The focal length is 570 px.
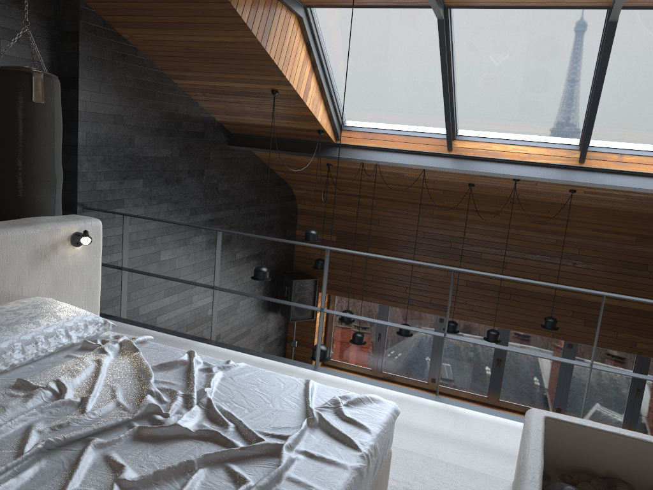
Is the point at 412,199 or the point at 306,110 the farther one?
the point at 412,199

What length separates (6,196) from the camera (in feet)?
12.0

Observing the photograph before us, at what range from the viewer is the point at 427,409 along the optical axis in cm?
373

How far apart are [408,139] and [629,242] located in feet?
11.2

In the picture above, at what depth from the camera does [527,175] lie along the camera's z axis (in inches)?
228

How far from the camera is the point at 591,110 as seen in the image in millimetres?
5037

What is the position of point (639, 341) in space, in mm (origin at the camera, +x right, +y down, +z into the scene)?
(4217, 1307, 7609)

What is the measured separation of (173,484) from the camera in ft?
5.55

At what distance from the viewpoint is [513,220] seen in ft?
25.5

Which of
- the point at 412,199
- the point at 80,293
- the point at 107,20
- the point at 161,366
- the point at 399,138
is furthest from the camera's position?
the point at 412,199

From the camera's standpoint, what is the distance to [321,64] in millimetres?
5752

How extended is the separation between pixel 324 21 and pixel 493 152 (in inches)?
85.8

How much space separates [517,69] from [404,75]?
109cm

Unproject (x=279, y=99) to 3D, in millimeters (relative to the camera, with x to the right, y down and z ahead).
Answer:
(-471, -1445, 5679)

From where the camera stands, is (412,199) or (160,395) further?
(412,199)

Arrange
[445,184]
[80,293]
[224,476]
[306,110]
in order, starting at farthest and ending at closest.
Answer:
[445,184] > [306,110] > [80,293] > [224,476]

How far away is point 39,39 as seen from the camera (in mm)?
4522

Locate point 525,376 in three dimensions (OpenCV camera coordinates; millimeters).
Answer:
(3065, 2043, 8697)

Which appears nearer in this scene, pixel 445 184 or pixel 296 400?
pixel 296 400

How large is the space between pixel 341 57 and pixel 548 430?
4.31 m

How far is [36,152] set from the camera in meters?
3.68

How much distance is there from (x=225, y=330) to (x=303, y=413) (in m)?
5.58

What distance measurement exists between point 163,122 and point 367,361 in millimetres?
5575
